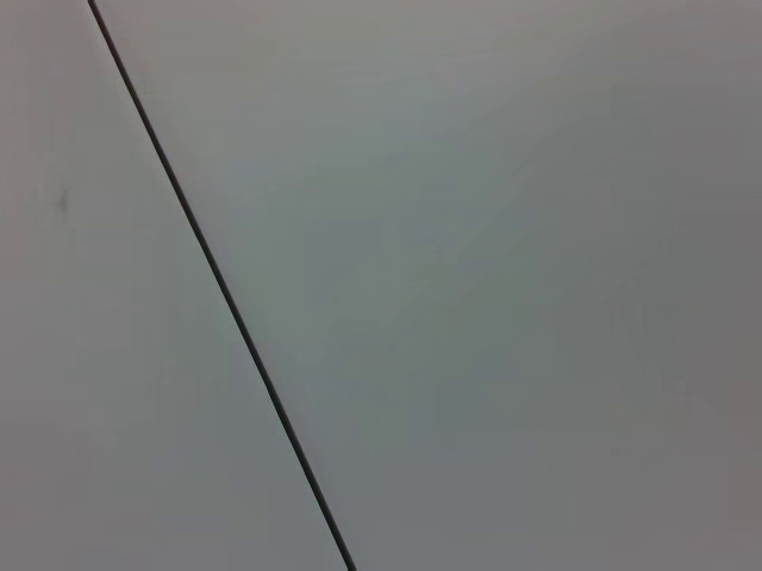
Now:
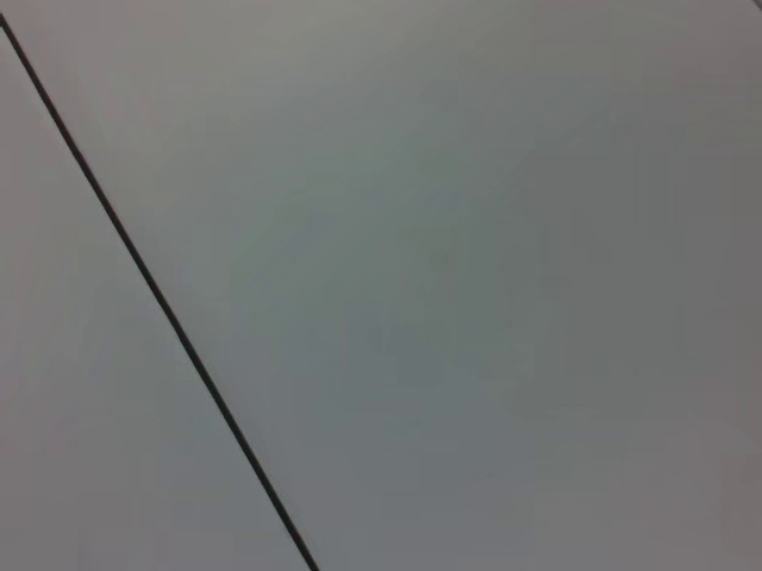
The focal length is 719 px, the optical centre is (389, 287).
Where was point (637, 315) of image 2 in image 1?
[724, 408]
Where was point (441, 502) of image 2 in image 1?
out of view
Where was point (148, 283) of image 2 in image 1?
[246, 341]
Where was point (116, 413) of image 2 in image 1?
[207, 464]
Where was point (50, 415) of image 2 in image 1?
[146, 461]
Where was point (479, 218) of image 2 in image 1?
[566, 299]
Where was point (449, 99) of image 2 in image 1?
[542, 182]
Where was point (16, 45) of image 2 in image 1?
[142, 112]
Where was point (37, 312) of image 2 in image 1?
[143, 361]
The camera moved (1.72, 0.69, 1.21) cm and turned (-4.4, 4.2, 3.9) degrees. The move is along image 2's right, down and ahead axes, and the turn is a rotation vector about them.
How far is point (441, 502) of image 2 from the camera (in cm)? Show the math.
Same point in image 1: out of view, so can't triangulate
Depth by eye ~ 31.4 cm
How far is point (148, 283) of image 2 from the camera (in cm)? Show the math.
Same point in image 1: (246, 341)
Lens distortion: small
Corrected for the turn = (246, 341) rotated by (4.4, -4.2, -3.9) degrees = (193, 298)
Parallax in x = 193 - 148 = 45 px
Pixels from centre = 193 - 389 = -196 px
Depth = (focal length * move right - pixels from centre * move ahead) / parallax = (719 * 1.72 - (-196) * 1.21) / 45 = (1236.68 - (-237.16)) / 45 = 1473.84 / 45 = 32.8 cm
